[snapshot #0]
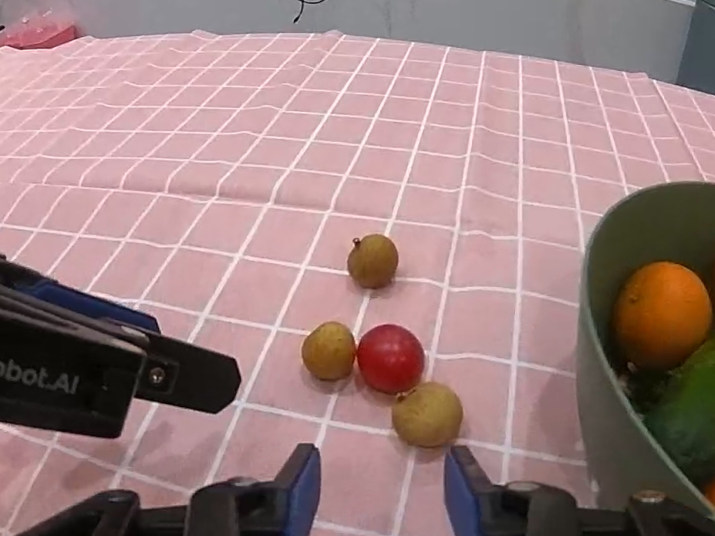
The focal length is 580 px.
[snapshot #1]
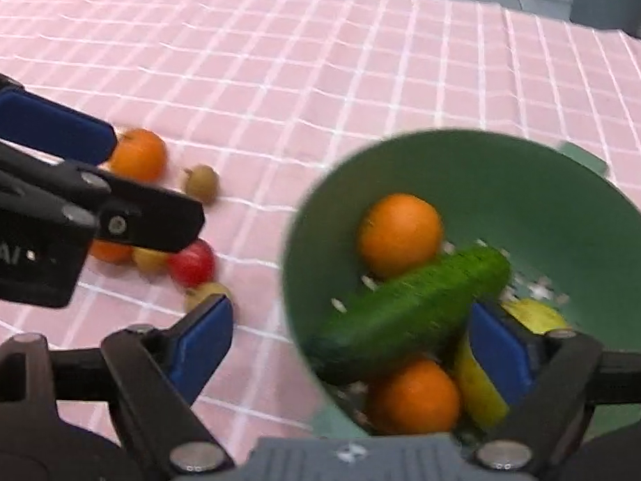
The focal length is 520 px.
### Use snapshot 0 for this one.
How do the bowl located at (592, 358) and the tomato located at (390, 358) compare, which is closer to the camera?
The bowl is nearer.

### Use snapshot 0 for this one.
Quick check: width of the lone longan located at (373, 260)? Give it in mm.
roughly 26 mm

